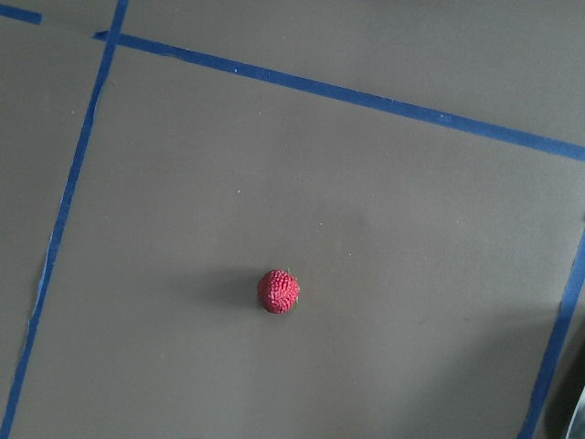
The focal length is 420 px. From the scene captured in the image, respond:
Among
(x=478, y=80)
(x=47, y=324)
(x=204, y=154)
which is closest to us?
(x=478, y=80)

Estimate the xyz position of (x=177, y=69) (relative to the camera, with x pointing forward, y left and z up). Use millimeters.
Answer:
(345, 95, 122)

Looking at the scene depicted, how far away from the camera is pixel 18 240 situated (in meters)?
0.37

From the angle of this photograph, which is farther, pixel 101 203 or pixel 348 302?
pixel 101 203

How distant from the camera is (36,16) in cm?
36.7

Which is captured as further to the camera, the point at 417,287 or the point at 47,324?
the point at 47,324

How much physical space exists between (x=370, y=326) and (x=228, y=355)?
115 millimetres

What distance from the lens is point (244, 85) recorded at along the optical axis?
0.34m

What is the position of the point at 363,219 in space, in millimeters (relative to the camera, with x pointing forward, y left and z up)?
(320, -53, -1)

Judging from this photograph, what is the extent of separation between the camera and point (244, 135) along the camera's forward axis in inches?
13.21

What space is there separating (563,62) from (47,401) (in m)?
0.49

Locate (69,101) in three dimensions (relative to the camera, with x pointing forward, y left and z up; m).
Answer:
(0.361, 0.192, 0.099)

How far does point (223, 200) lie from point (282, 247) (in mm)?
61

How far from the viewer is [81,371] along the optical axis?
1.173ft

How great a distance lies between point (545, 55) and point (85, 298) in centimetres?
40.4

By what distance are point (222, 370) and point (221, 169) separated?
16.1 centimetres

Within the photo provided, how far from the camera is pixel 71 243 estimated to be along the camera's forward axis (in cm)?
36.0

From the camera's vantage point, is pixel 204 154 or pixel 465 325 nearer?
pixel 465 325

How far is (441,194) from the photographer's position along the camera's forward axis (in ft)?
1.02

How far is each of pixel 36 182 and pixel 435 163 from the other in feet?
1.09

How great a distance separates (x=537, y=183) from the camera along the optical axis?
0.983 feet

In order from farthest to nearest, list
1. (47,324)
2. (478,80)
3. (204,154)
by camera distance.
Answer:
(47,324), (204,154), (478,80)

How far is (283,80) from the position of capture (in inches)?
13.01
